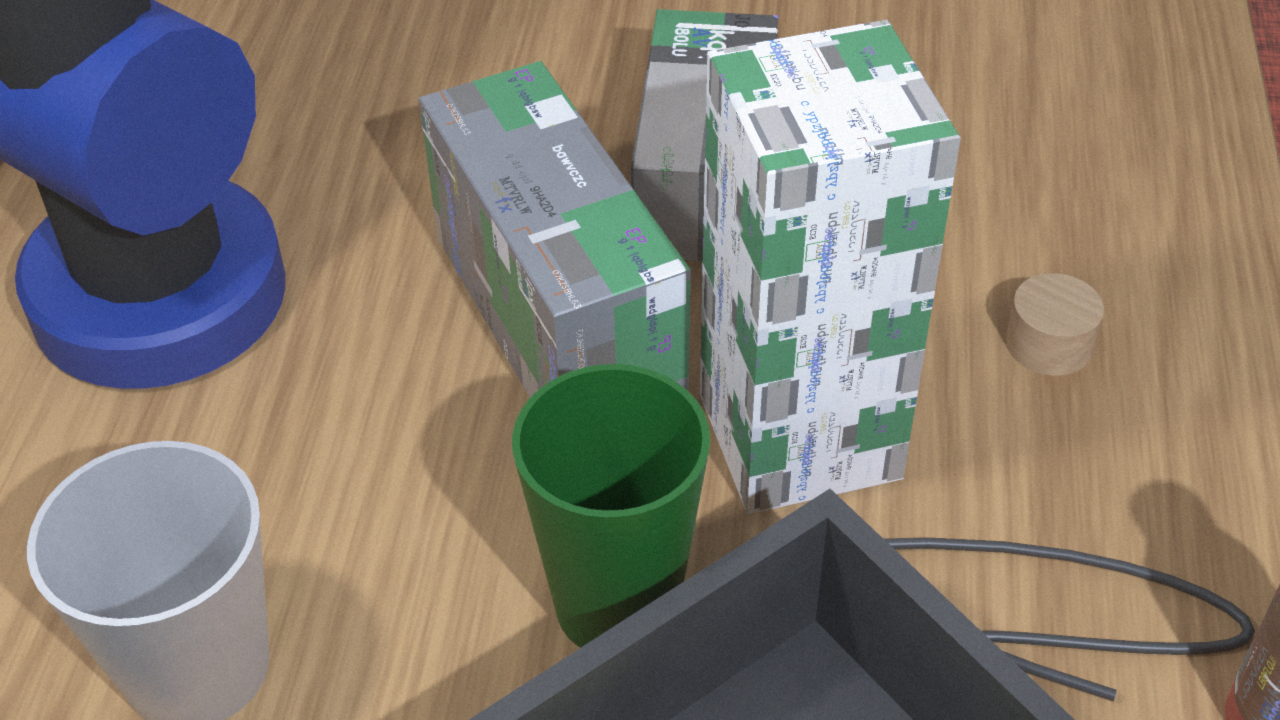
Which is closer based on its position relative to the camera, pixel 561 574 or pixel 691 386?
pixel 561 574

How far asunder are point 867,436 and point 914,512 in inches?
1.81

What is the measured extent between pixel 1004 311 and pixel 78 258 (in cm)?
44.4

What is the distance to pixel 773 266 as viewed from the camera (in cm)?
63.6

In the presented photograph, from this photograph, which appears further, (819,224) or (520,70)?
(520,70)

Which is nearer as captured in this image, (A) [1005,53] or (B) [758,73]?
(B) [758,73]

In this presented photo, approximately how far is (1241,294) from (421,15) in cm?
49.1

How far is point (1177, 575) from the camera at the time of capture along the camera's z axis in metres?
0.72

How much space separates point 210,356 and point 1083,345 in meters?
0.41

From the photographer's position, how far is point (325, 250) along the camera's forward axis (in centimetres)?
86.7

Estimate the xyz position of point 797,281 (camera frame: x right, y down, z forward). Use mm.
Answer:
(60, -30, 645)

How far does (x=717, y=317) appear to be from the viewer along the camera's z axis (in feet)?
2.38

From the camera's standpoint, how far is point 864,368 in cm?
69.5

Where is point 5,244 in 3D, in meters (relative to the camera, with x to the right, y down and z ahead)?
(-0.329, -0.060, 0.872)

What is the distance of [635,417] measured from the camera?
0.67 metres

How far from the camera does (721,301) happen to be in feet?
2.34

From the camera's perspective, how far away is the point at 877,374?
70.1 cm
